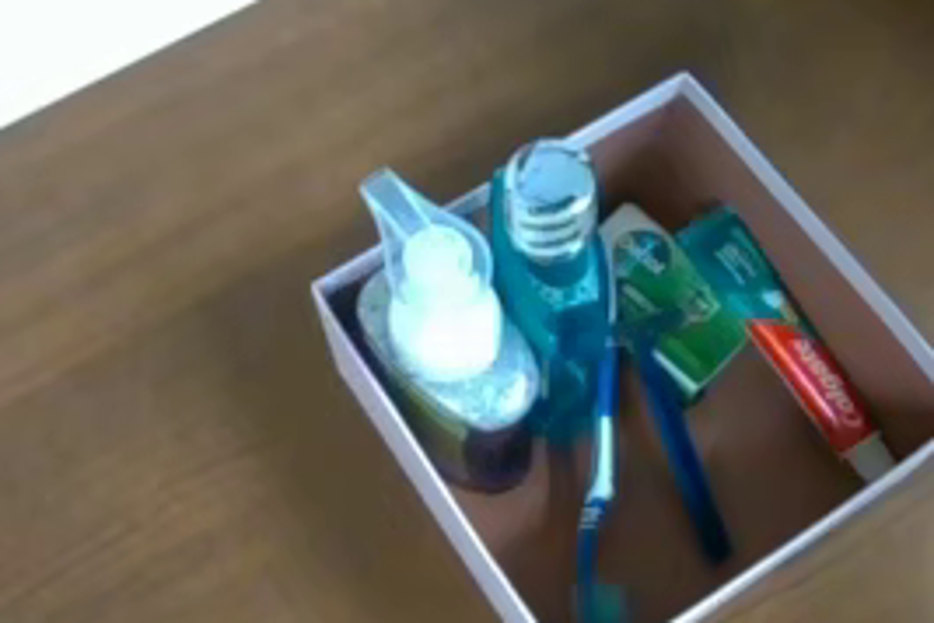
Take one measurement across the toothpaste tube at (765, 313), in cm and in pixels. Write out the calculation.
True span: about 14.1 cm
Endpoints: (700, 218), (877, 478)
Apparent span = sqrt((877 - 700)^2 + (478 - 218)^2) = 315 px
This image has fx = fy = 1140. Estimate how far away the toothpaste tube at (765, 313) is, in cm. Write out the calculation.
Depth = focal length * true span / apparent span = 1140 * 14.1 / 315 = 51.0 cm
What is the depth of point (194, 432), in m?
0.539
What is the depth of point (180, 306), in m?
0.563
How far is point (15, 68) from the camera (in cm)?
57.9
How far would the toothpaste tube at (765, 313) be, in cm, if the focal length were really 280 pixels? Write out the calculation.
Depth = focal length * true span / apparent span = 280 * 14.1 / 315 = 12.5 cm
